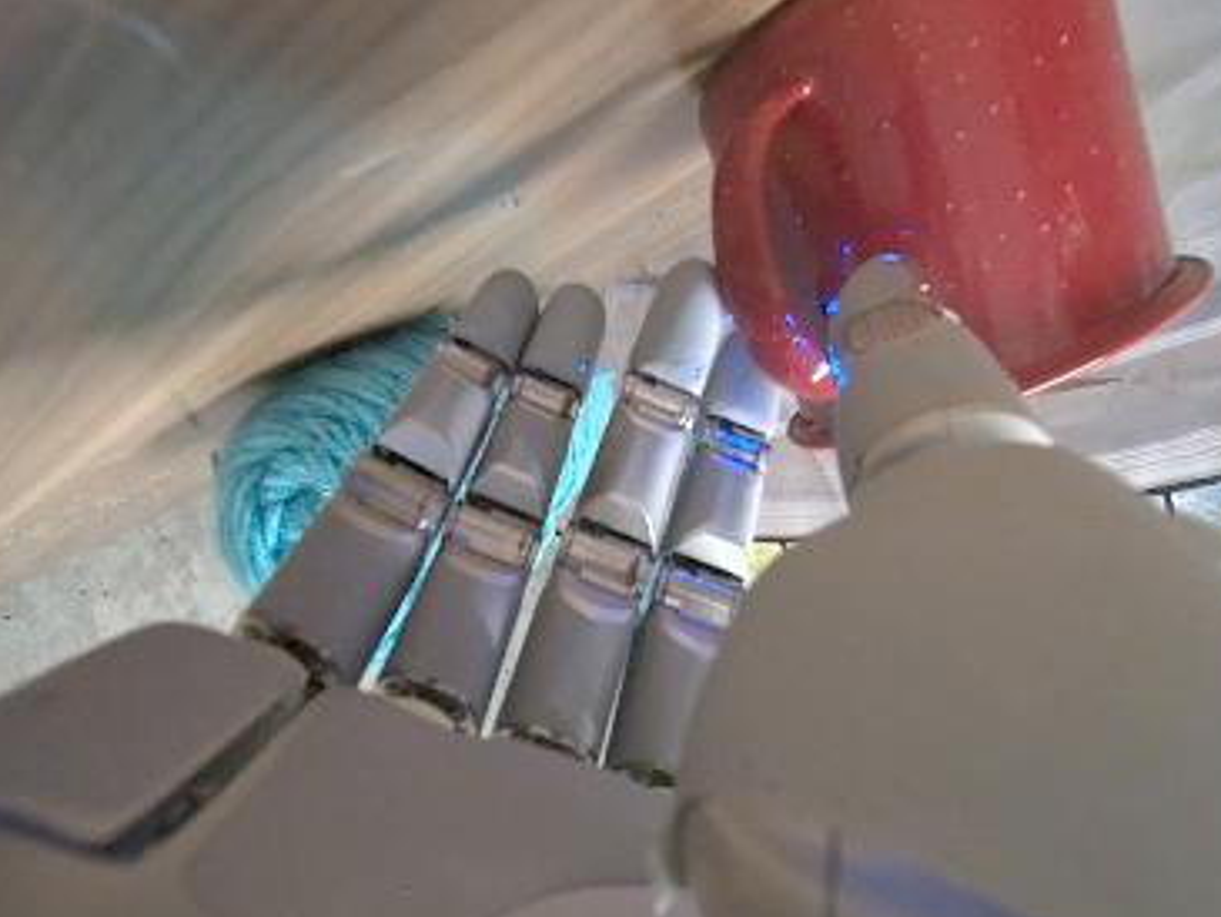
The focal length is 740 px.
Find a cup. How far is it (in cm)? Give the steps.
Location: (971, 142)
Edge pixels: (716, 236), (1139, 108)
Size in pixels = sqrt((1139 - 716)^2 + (236 - 108)^2) = 442 px
Real size ≈ 8.2 cm
Depth = focal length * real size / size in pixels = 740 * 8.2 / 442 = 13.7 cm
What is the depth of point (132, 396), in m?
0.17
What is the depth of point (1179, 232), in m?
0.47
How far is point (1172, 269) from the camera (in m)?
0.14
